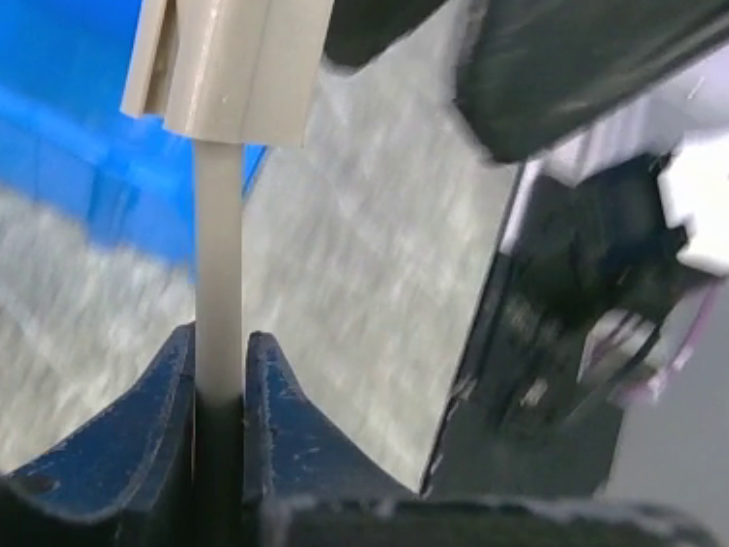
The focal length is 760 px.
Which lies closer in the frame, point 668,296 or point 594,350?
point 668,296

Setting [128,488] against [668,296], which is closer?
[128,488]

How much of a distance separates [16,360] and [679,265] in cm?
37.5

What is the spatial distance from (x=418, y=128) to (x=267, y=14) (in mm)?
507

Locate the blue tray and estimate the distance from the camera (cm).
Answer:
(16, 128), 36.1 cm

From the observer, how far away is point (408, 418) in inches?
19.71

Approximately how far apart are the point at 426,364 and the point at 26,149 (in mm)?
289

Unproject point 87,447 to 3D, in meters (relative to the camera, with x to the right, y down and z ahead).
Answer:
(-0.032, 0.020, 0.085)

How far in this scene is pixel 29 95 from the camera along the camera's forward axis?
46.6 centimetres

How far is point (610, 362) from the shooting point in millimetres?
555

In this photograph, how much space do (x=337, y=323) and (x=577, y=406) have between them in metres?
0.18

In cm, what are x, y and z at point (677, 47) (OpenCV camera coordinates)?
(3.5, -2.6, 9.0)

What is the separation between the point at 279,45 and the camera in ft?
0.30

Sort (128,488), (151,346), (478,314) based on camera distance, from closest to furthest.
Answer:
(128,488), (151,346), (478,314)

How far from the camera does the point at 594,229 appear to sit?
475 mm

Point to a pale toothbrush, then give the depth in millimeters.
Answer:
[229, 22], 88 millimeters

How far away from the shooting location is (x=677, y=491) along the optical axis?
22.16 inches

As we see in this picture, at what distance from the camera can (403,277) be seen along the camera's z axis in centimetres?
53.6

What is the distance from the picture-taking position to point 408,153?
57.6cm
